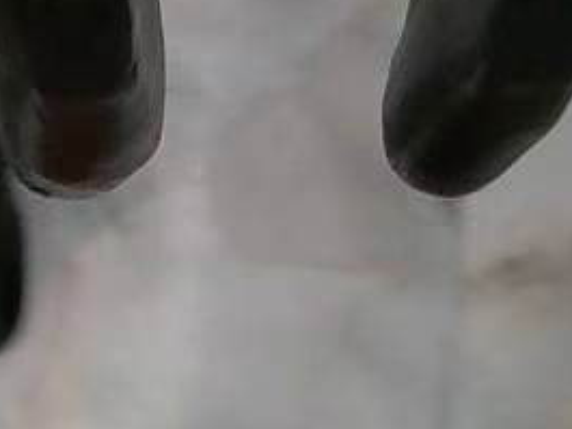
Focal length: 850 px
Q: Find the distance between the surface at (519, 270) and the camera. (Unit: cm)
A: 64.3 centimeters.
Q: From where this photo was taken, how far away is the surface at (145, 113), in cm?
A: The surface at (145, 113) sits about 8.8 centimeters away.
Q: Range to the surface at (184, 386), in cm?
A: That's 59.5 centimeters.
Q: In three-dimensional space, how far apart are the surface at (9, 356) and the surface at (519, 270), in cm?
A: About 36.9 centimeters apart.
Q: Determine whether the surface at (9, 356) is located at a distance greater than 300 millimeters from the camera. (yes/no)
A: Yes.
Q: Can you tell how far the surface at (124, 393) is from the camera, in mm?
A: The camera is 587 millimeters from the surface at (124, 393).
